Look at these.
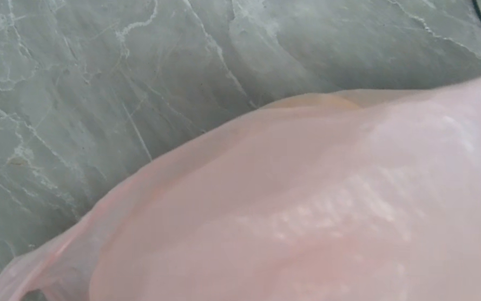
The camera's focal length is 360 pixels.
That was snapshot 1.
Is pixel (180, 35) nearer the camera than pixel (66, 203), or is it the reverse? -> pixel (66, 203)
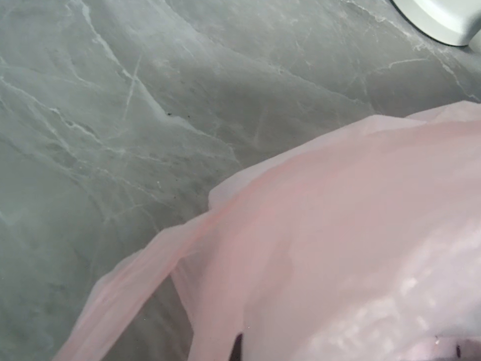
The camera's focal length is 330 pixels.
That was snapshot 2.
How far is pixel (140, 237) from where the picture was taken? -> about 149 mm
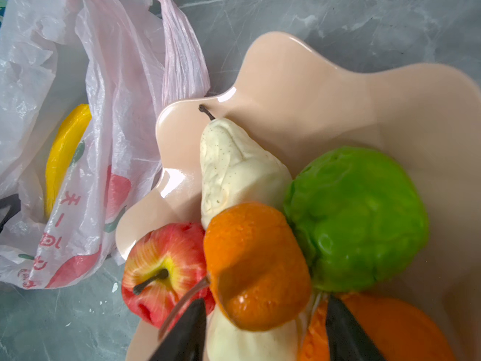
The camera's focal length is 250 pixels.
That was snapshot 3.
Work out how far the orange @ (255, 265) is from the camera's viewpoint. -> about 94 mm
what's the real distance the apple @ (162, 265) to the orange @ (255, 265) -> about 81 mm
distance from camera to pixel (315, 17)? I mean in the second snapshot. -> about 219 mm
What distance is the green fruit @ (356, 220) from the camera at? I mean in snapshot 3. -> about 94 mm
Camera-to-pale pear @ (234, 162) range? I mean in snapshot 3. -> about 141 mm
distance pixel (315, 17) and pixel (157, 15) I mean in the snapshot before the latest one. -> about 105 mm
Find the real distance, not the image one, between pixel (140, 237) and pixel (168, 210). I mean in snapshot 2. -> about 16 mm
